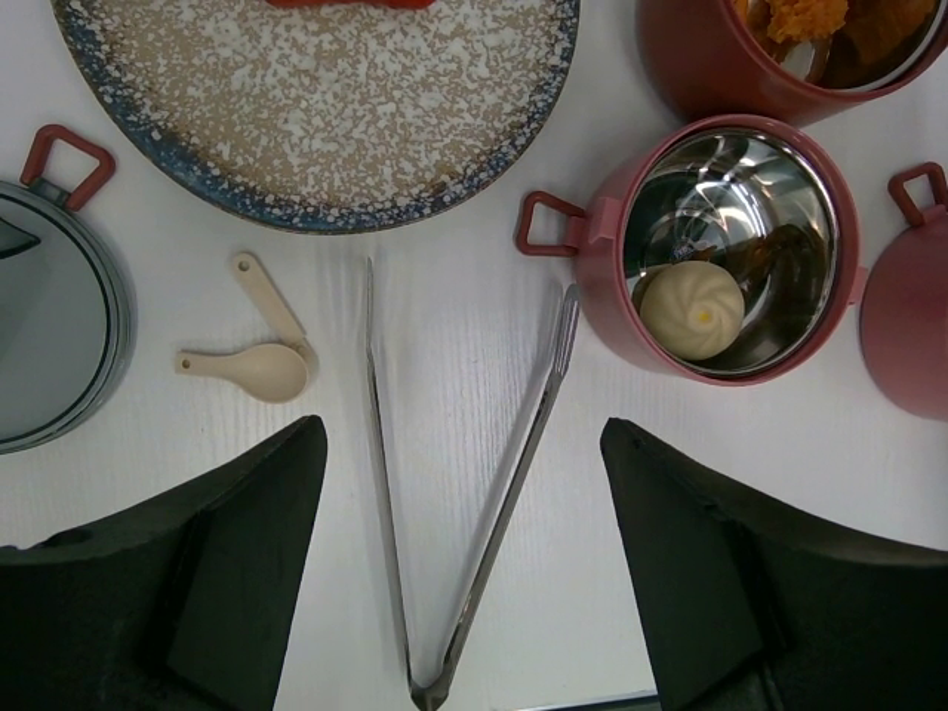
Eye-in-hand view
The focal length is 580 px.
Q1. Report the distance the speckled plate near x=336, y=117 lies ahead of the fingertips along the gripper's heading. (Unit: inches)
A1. 8.9 inches.

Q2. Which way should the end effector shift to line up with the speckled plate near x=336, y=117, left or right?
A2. Left.

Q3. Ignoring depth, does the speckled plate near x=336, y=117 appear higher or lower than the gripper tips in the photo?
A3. Higher.

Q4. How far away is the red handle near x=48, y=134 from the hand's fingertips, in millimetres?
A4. 301 millimetres.

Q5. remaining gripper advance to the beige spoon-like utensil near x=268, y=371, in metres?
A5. 0.123 metres.

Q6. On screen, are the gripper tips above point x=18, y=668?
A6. Yes.

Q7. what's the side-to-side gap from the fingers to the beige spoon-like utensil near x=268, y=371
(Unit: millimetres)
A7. Left 115 millimetres.

